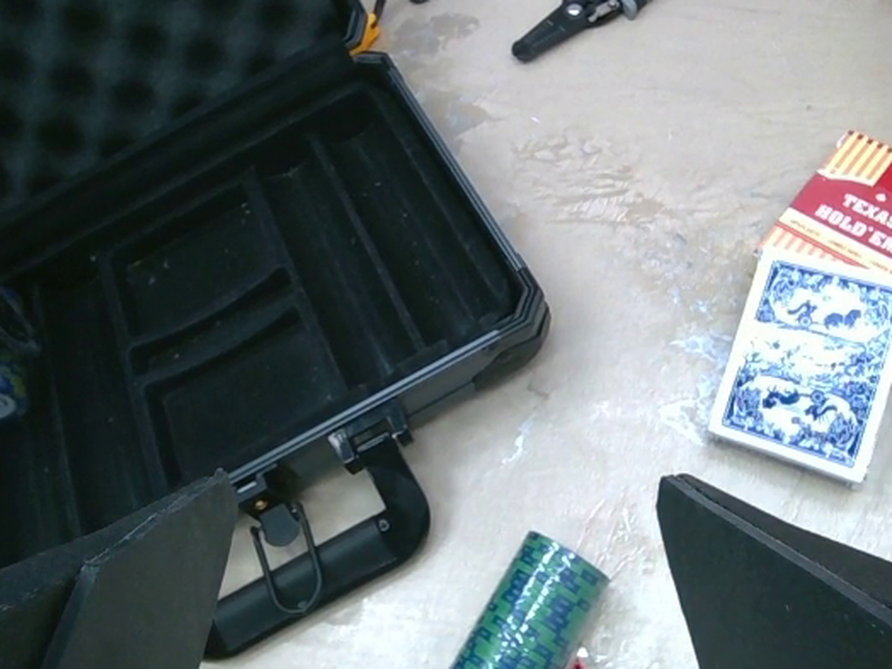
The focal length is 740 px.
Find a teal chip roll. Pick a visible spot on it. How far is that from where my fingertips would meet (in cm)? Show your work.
Where the fingertips would meet: pixel (445, 488), depth ≈ 14.6 cm
Teal chip roll: pixel (521, 644), depth ≈ 28.9 cm
Forward = object depth − fingertip depth = 28.9 − 14.6 = 14.3 cm
Right of the fingertips ≈ 2.8 cm
Down from the fingertips ≈ 9.7 cm
Total distance = √(forward² + right² + down²) = √(14.3² + 2.8² + 9.7²) = 17.5 cm
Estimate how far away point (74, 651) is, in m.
0.082
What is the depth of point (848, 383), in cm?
31.2
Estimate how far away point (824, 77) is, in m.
0.421
